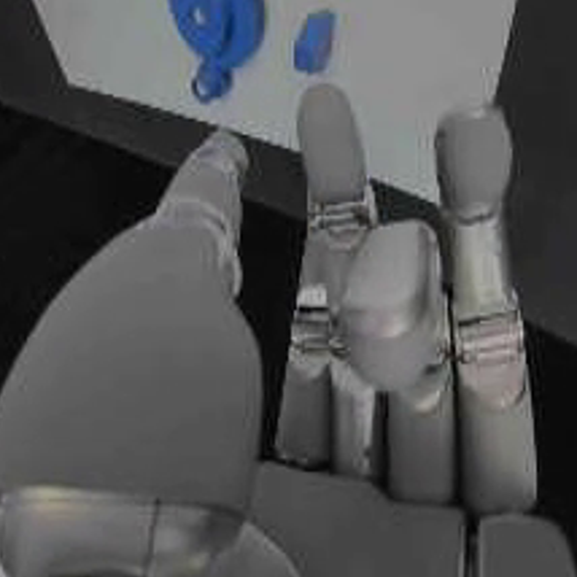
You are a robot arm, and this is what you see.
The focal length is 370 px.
> Calculate the distance from the surface at x=548, y=300 to the surface at x=176, y=117. Report lengths in cm.
29.3
> Give the depth of the surface at x=535, y=68 relative to the camera. Report lengths in cm.
12.8
> Give a pixel on a disc, and its distance along the optical axis in cm.
x=211, y=6, 15.6 centimetres
